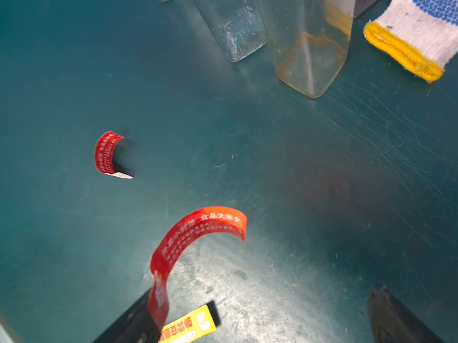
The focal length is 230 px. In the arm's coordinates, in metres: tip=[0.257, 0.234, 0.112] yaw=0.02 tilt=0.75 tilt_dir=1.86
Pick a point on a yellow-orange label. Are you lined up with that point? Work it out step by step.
Yellow-orange label: pixel (186, 329)
Spot straight below the gripper: (291, 268)
Offset right in the image ≈ -0.095 m
Offset up in the image ≈ -0.051 m
Image right, in the arm's axes = (cos(yaw), sin(yaw)) = (cos(0.02), sin(0.02)) = (1.000, 0.020)
Image up, in the arm's axes = (-sin(yaw), cos(yaw)) = (-0.020, 1.000)
Move = offset right · image right + offset up · image up = -0.095 · (1.000, 0.020) + (-0.051) · (-0.020, 1.000) = (-0.094, -0.053) m
Goal = tip + move = (0.257, 0.234) + (-0.094, -0.053) = (0.163, 0.181) m
Length of the move = √((-0.094)² + (-0.053)²) = 0.108 m
Lined up (within 0.02 m)? 0.108 ≥ 0.02, so no
